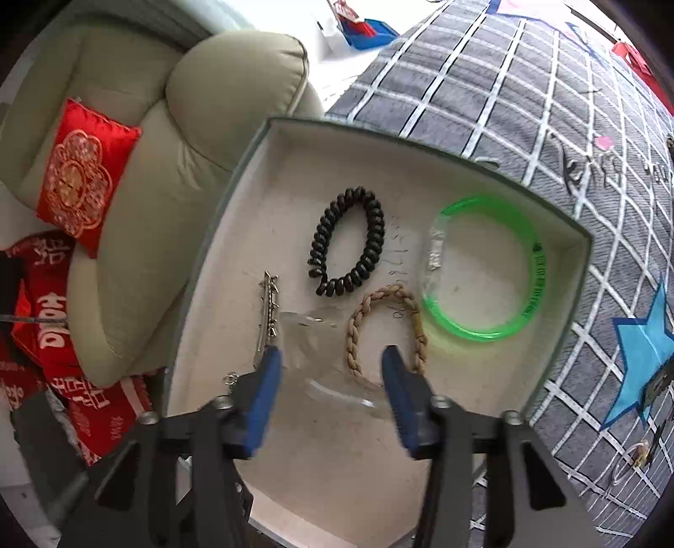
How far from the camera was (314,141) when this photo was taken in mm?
150

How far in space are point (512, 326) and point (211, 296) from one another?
198 millimetres

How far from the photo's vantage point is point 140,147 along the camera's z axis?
0.42 m

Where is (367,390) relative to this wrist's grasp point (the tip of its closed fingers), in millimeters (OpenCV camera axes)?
(20, 22, 10)

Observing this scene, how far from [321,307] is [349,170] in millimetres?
89

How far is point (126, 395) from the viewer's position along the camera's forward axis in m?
0.72

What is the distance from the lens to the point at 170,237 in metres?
0.39

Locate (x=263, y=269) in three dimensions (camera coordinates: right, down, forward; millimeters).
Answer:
(-46, -13, 174)

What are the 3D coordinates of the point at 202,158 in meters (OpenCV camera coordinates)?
(-0.198, -0.201, 0.331)

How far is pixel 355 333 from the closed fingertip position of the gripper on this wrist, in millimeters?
25

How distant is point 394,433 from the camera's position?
0.14 m

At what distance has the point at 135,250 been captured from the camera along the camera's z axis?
406mm

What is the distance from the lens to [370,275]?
0.485 ft

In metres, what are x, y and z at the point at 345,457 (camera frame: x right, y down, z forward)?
(0.010, 0.116, 0.150)

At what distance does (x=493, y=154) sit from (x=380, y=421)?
0.609 feet

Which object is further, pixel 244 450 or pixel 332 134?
pixel 332 134

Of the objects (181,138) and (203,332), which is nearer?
(203,332)

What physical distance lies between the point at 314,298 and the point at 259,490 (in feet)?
0.61

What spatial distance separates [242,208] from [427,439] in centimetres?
17.1

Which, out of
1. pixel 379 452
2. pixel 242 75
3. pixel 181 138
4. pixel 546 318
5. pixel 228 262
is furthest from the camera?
pixel 181 138

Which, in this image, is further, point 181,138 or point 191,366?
point 181,138

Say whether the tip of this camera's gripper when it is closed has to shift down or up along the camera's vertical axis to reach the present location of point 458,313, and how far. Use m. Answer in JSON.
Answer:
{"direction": "up", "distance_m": 0.022}

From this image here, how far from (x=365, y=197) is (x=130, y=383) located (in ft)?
3.55

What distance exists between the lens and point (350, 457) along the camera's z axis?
0.15 meters

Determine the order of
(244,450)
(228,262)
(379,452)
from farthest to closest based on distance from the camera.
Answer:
(228,262) > (379,452) > (244,450)

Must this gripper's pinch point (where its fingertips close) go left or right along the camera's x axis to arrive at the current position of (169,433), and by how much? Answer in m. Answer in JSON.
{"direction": "left", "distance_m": 0.055}

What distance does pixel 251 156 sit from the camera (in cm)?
15.2
